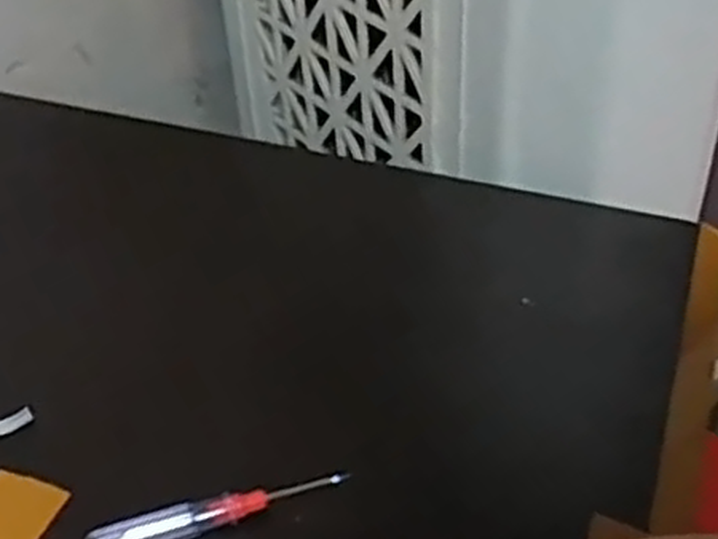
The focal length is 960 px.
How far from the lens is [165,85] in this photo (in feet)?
3.58

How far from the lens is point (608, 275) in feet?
2.15

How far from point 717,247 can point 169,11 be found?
0.70m

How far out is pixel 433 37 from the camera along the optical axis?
76.1 cm

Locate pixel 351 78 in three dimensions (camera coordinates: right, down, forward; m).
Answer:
(-0.007, -0.175, 0.885)

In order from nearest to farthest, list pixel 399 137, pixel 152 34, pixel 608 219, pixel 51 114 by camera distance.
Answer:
1. pixel 608 219
2. pixel 51 114
3. pixel 399 137
4. pixel 152 34

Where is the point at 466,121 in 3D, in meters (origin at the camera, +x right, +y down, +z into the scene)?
(0.089, -0.122, 0.797)

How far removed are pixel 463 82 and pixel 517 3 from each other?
0.10m

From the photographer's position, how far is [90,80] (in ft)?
3.09

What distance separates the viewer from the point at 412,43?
78.8 centimetres

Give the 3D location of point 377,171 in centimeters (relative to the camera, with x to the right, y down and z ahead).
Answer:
(1.3, -7.0, 69.0)

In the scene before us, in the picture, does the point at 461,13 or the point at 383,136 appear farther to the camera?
the point at 383,136

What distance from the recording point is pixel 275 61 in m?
0.99

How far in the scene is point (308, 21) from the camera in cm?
89.9

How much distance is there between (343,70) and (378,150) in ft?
0.27

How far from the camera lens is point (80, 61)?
92.2 cm

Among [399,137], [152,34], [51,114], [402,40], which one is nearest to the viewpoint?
[51,114]

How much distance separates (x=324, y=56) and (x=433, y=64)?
16.1cm

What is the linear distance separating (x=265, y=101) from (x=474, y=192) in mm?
438

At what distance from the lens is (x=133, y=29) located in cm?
100.1

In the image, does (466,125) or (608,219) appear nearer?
(608,219)

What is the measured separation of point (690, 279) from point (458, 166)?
264 mm

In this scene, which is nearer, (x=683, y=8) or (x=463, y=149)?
(x=683, y=8)
